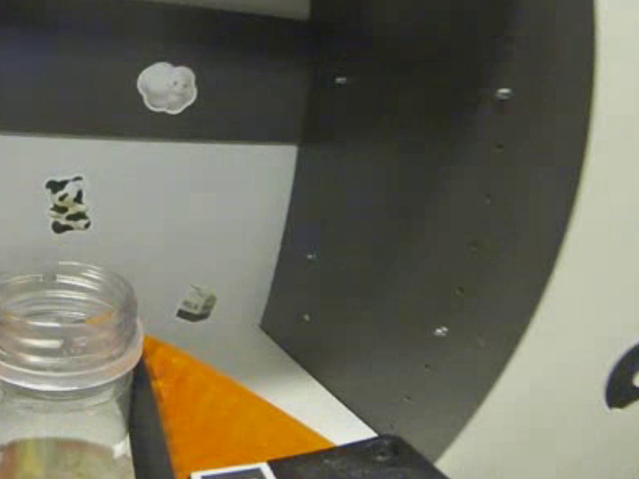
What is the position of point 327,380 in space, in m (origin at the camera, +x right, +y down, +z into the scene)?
(0.017, 0.126, 0.414)

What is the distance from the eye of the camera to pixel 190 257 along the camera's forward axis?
42.3cm

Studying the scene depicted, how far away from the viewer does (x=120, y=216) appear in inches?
14.64

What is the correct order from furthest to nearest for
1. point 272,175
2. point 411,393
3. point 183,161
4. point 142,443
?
point 272,175 > point 183,161 > point 411,393 > point 142,443

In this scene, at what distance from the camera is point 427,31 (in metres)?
0.31

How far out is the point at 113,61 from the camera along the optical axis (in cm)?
32.1

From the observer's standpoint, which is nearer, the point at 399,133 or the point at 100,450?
the point at 100,450

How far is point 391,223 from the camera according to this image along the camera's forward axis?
1.165 feet

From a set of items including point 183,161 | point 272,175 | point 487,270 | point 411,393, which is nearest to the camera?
point 487,270

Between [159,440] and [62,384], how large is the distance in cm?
2.7

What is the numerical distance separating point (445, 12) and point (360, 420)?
1.019 ft

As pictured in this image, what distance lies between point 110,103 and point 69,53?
51 mm

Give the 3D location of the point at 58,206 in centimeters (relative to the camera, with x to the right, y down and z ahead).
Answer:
(-18.6, -2.3, 34.2)

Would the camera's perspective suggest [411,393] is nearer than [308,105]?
Yes

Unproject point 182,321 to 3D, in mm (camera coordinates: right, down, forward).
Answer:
(-114, 83, 450)

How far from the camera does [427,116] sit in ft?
1.05

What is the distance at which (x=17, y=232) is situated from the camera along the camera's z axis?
0.33 meters

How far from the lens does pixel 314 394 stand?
16.15 inches

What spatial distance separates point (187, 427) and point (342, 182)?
30.5 centimetres

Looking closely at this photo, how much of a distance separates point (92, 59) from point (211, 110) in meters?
0.10

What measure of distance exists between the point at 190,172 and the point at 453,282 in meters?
0.22

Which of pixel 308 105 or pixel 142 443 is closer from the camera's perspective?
pixel 142 443

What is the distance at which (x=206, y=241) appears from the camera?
424mm
